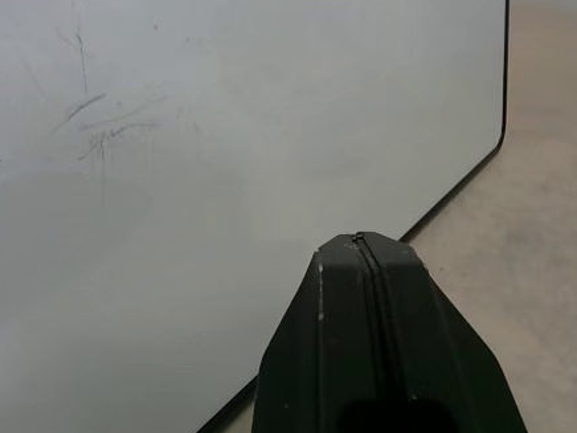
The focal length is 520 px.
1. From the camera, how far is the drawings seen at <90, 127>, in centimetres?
10.8 cm
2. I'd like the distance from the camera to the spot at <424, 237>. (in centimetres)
23.8 cm
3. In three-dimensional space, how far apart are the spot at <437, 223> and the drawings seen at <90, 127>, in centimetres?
17.9 cm
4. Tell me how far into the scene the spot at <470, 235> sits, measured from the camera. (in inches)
9.3 in
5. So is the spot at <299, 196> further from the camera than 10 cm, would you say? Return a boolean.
true
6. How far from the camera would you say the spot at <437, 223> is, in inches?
9.7 in
